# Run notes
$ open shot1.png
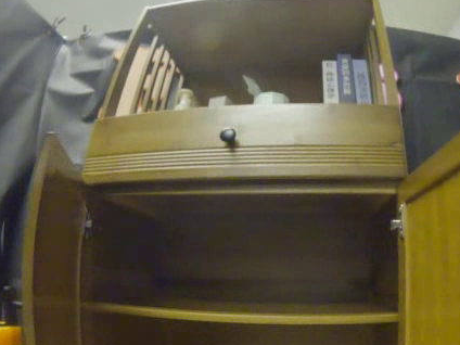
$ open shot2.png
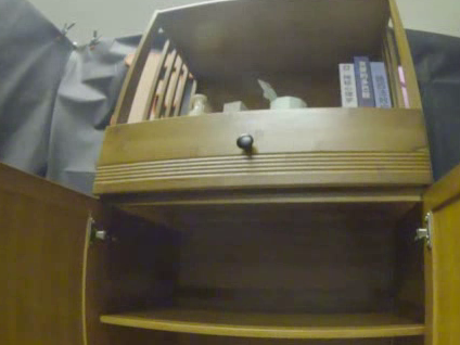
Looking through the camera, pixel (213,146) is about 50.8 centimetres away.
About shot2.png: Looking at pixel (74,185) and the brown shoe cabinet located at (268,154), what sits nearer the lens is the brown shoe cabinet located at (268,154).
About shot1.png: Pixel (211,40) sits 90.6 centimetres from the camera.
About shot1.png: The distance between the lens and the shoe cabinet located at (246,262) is 78.1 centimetres.
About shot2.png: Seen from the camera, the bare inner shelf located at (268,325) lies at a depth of 46.4 centimetres.
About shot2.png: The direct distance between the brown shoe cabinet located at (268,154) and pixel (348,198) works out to 13.0 centimetres.
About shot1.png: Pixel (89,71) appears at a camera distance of 108.9 centimetres.
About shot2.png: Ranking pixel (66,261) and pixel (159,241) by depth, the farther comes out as pixel (159,241).
